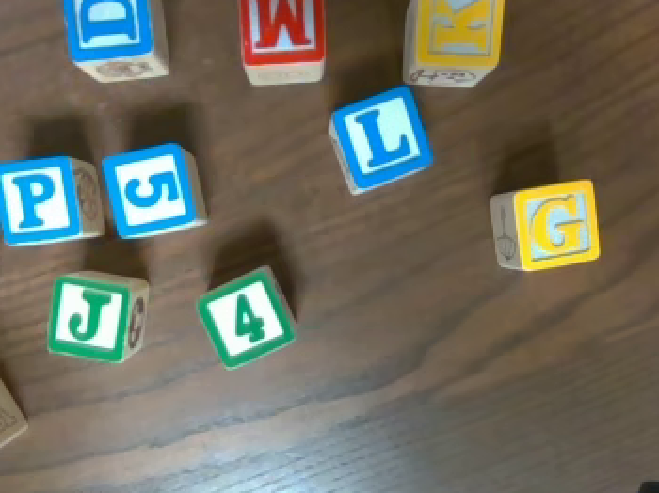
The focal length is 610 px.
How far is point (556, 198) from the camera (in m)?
0.225
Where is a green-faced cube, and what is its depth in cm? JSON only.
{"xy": [243, 307], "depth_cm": 23.3}
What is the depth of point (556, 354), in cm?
26.6
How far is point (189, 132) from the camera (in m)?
0.252
